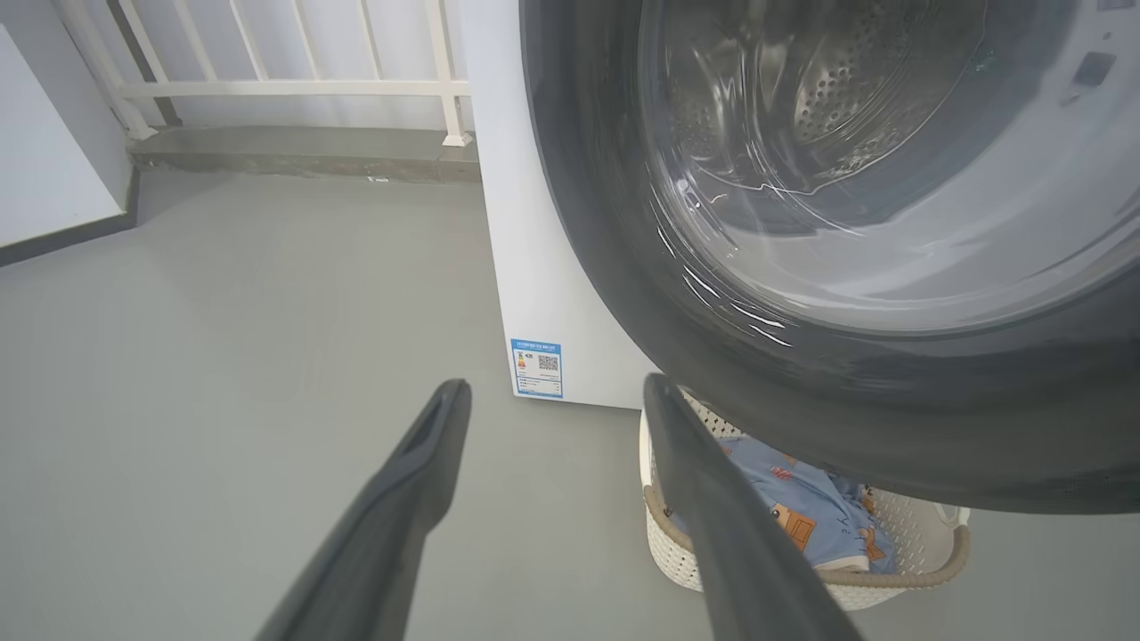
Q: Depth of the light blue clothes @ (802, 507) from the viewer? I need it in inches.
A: 17.1 in.
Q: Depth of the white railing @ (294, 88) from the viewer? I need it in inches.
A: 47.2 in.
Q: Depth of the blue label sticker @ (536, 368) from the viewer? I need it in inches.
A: 23.3 in.
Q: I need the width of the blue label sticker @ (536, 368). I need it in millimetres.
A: 65 mm.
